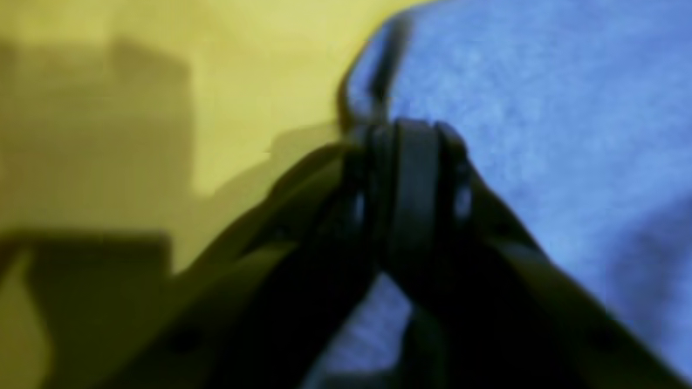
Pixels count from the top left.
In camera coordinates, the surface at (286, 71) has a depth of 12.8 cm.
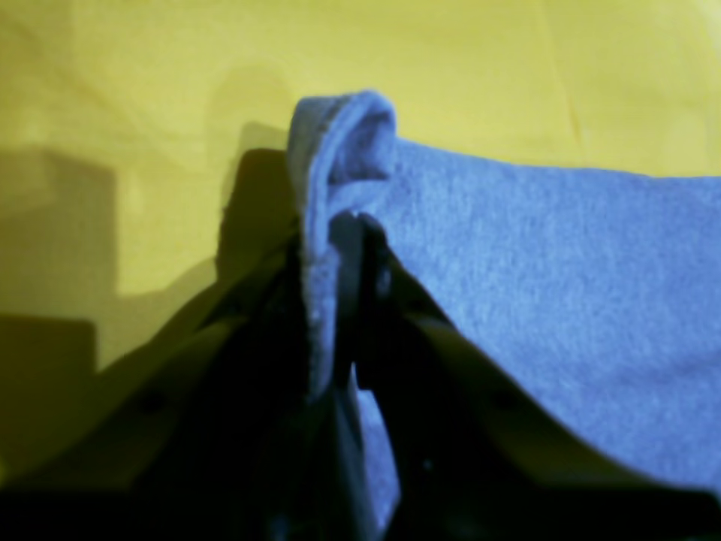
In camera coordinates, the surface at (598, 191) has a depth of 19.3 cm.
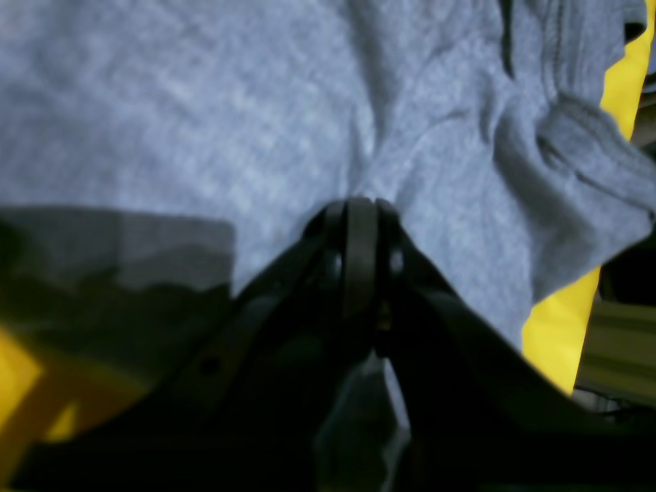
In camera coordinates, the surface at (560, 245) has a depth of 14.8 cm.
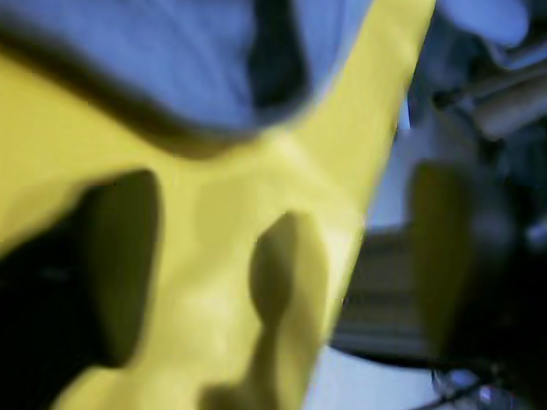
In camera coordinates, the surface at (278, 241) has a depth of 15.0 cm.
